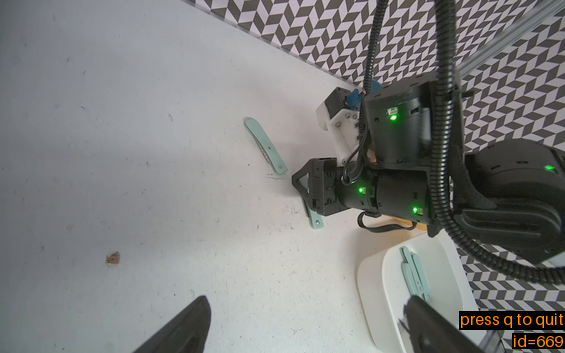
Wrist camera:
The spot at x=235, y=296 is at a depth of 9.2in.
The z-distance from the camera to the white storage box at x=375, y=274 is 12.3in.
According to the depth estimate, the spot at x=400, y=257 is 17.4in from the camera.
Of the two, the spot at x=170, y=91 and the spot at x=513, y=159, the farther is the spot at x=170, y=91.
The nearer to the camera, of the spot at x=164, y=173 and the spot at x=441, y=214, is the spot at x=441, y=214.
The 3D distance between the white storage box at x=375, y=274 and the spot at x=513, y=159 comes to 9.0in.
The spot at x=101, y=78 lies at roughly 9.0in from the camera.
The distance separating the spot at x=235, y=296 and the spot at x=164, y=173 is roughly 6.3in.
